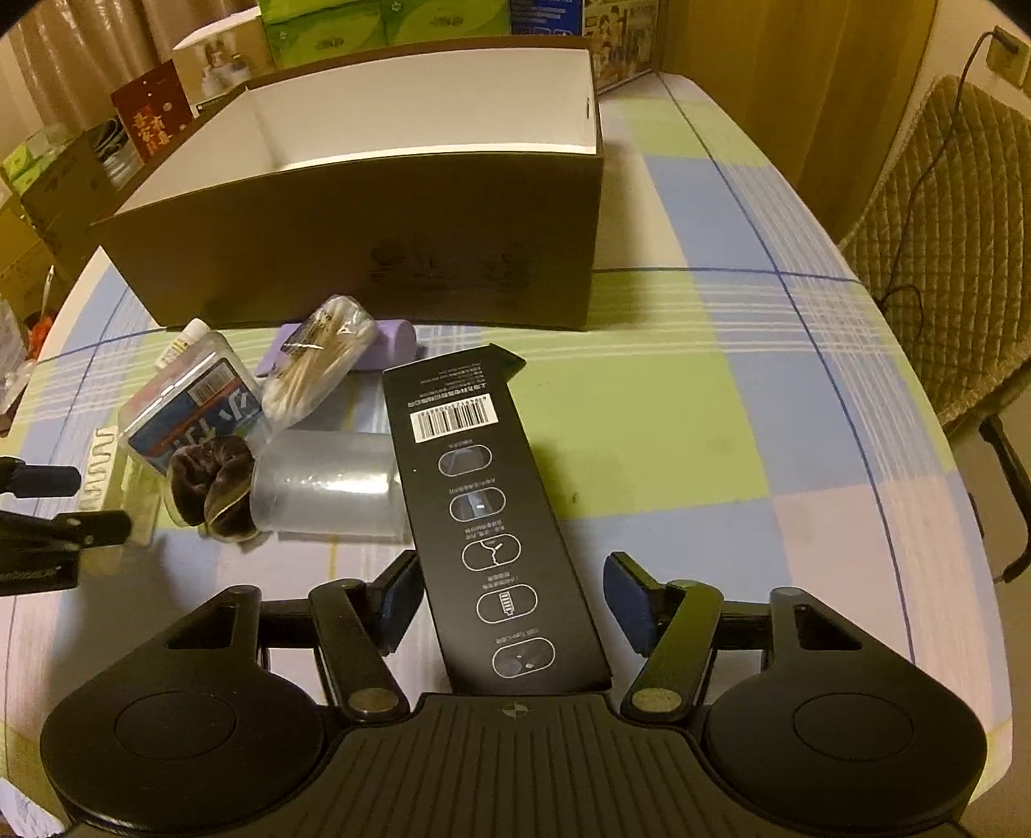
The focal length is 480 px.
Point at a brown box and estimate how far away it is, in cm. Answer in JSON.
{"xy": [427, 182], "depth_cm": 19.9}
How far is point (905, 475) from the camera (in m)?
0.224
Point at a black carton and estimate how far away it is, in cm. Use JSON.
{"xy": [513, 621], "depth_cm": 12.9}
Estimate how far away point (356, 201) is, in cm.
21.0
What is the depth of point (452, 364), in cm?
17.4
